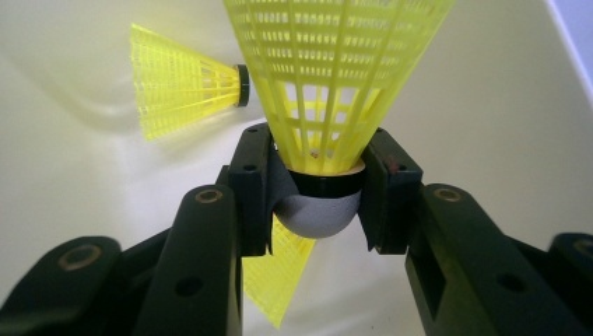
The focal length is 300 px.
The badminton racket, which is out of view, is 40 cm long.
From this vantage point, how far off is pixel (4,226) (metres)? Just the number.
0.189

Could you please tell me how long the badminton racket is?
40 cm

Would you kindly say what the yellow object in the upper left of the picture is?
A badminton shuttlecock

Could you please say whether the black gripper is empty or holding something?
The gripper is holding something between its jaws.

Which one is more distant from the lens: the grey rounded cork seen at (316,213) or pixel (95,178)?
pixel (95,178)

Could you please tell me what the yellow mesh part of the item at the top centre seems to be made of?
It seems to be made of plastic.

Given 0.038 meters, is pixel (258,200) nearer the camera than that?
nope

